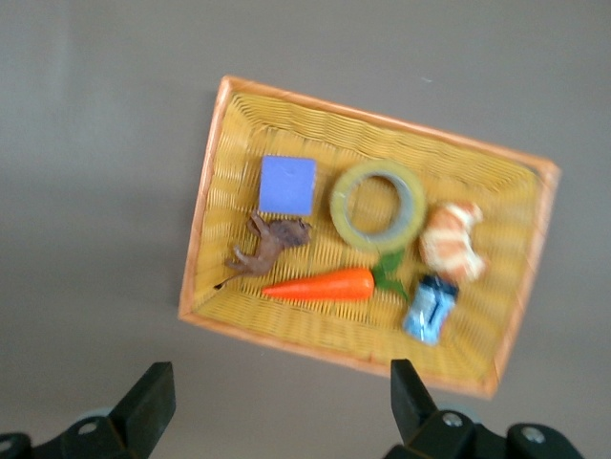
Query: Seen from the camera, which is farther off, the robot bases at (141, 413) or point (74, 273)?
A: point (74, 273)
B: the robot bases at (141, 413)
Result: A
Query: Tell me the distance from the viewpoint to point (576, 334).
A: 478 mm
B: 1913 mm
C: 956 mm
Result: A
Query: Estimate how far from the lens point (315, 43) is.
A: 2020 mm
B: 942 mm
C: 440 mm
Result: C
